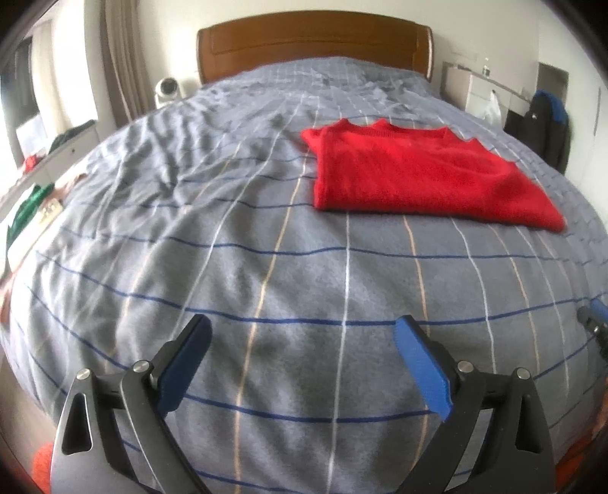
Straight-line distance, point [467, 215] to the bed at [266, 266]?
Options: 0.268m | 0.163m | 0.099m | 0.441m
0.163m
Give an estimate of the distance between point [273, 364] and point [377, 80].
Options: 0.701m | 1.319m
1.319m
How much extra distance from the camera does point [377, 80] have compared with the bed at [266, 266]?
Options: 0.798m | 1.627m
0.798m
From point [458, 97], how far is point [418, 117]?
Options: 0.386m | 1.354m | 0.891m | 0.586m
1.354m
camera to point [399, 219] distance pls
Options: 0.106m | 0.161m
0.161m
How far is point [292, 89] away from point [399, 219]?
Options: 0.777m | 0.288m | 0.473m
0.777m
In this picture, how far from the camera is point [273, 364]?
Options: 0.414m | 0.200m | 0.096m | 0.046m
0.096m
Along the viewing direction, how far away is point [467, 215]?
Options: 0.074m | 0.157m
0.157m
